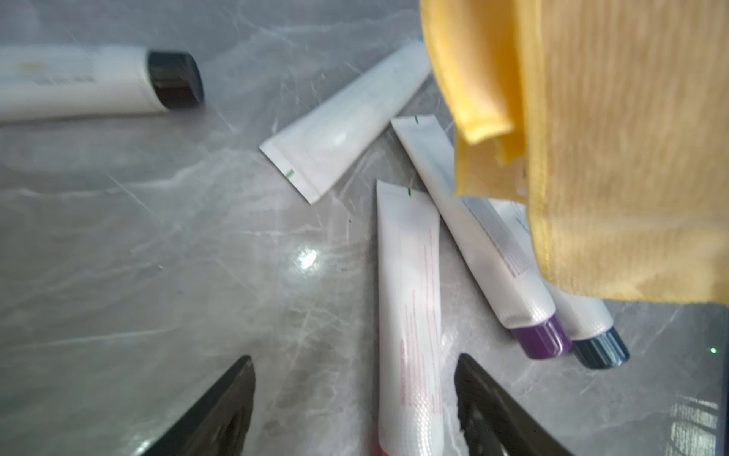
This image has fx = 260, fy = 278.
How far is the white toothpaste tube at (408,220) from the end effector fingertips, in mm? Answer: Something like 97 mm.
